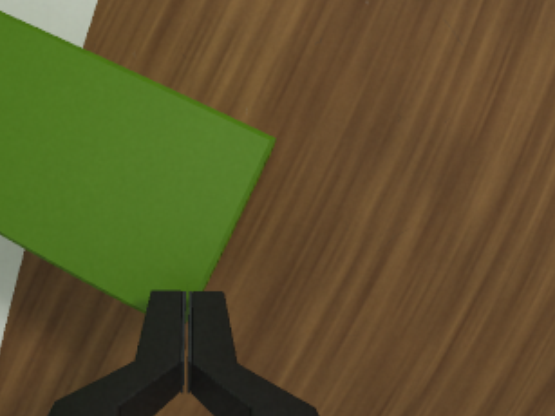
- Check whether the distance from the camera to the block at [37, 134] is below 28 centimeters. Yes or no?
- Yes.
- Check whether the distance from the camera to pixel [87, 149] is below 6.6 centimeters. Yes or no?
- No.
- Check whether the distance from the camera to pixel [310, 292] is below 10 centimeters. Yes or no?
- No.
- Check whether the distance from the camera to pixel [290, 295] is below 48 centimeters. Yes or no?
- Yes.
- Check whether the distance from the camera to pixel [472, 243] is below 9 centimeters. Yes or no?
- No.
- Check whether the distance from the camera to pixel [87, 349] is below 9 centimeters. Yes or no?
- No.
